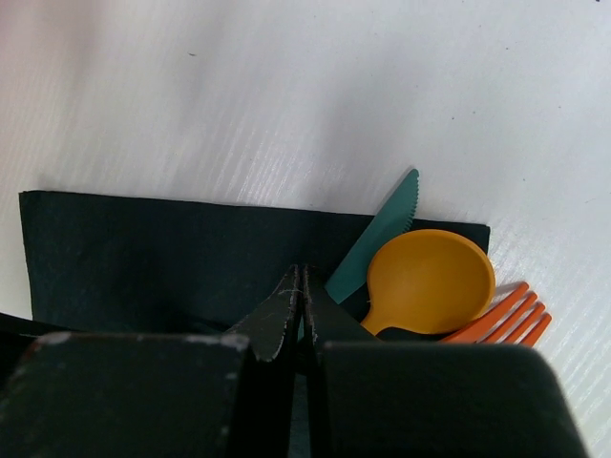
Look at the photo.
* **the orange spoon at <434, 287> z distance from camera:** 0.131 m
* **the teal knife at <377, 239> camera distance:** 0.139 m
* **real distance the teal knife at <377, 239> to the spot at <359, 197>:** 0.017 m
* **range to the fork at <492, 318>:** 0.130 m
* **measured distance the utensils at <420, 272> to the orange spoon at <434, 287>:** 0.007 m
